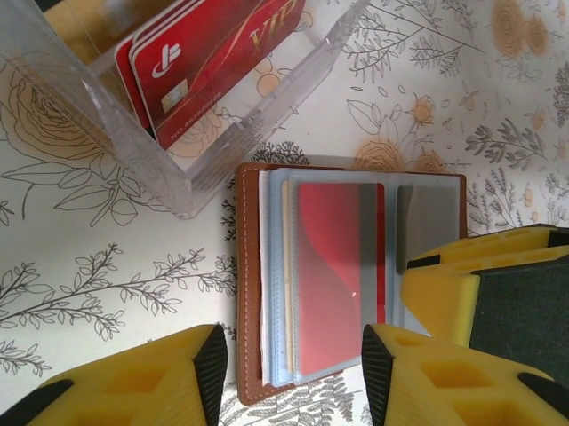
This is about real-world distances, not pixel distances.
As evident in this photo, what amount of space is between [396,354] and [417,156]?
0.525 feet

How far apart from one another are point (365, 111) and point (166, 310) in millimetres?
139

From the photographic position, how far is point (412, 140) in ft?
0.671

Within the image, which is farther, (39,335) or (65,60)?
(39,335)

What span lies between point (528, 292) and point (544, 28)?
274 mm

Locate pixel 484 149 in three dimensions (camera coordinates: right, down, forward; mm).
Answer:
(138, -45, 241)

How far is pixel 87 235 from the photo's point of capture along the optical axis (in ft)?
0.404

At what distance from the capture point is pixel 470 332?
123 mm

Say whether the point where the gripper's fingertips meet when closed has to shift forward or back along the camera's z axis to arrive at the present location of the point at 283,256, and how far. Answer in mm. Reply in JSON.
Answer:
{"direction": "forward", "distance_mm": 53}

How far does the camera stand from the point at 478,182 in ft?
0.783

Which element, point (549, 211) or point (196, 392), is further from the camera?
point (549, 211)

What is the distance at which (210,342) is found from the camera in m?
0.079

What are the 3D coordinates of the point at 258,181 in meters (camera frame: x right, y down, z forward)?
(-0.012, -0.013, 0.145)

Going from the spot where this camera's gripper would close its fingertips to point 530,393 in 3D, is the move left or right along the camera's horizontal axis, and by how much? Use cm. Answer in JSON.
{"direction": "right", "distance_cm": 3.8}

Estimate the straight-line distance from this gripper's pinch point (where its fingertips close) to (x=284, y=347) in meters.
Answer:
0.062

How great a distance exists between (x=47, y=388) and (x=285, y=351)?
0.340ft

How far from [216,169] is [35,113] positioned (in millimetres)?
64

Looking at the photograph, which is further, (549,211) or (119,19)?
(549,211)

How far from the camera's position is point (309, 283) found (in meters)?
0.153

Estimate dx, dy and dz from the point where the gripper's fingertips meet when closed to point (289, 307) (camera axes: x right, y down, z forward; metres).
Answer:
(-0.001, 0.006, 0.056)

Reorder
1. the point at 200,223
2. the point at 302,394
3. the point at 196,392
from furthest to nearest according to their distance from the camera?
the point at 302,394 > the point at 200,223 > the point at 196,392

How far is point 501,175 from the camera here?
253 mm

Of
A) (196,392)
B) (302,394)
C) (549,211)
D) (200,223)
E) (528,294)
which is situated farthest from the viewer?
(549,211)

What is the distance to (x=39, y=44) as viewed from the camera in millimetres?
82

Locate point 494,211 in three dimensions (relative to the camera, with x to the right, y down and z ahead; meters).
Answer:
(0.150, -0.001, 0.249)

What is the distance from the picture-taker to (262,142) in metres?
0.156

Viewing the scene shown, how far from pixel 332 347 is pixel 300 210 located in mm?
67
